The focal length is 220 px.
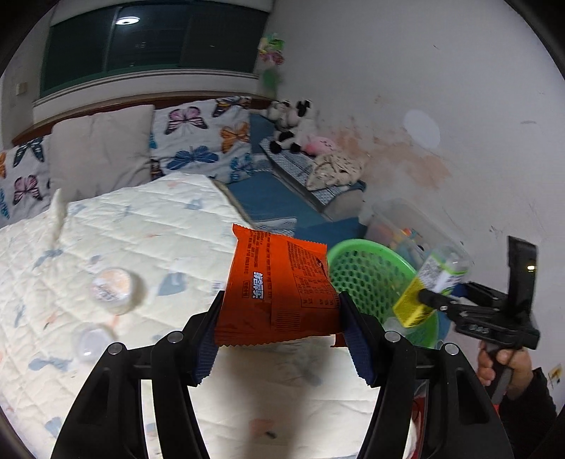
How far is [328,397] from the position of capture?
0.655 feet

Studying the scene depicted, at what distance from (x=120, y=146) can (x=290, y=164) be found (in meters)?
0.91

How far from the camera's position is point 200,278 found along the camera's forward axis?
0.947 feet

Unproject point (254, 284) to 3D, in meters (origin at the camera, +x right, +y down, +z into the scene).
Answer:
(-0.014, 0.023, 0.112)

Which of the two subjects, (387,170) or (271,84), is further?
(271,84)

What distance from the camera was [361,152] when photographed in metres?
1.02

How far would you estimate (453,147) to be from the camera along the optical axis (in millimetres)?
618

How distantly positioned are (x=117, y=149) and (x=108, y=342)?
0.93 m

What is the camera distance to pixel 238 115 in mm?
1015

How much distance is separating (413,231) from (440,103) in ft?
1.95

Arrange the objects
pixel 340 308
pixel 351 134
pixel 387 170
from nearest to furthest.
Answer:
pixel 340 308 → pixel 387 170 → pixel 351 134

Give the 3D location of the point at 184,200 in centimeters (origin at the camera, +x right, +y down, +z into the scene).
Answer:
(-20.2, -8.3, 41.7)

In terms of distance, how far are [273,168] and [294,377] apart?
4.148ft

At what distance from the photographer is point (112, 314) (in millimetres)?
206

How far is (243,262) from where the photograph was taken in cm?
12.8

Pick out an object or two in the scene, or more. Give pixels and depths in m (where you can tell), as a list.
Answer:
- orange wrapper [279, 286]: 0.113 m
- lid [92, 341]
- small cup [113, 290]: 0.205 m
- bed [106, 247]: 0.277 m

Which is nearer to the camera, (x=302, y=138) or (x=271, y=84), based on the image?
(x=302, y=138)

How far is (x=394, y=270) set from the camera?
435mm
